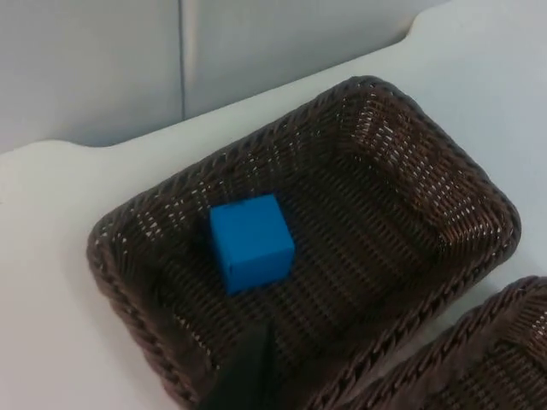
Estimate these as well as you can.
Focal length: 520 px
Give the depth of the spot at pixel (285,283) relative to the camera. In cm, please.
Approximately 41.5 centimetres
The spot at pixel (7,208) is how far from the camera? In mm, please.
Approximately 431 millimetres
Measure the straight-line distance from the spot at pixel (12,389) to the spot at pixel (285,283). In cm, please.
Approximately 20.9 centimetres
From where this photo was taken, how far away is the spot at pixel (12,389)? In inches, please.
Approximately 14.7 inches
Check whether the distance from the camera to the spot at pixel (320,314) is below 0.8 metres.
Yep
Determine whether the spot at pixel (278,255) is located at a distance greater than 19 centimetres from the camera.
Yep
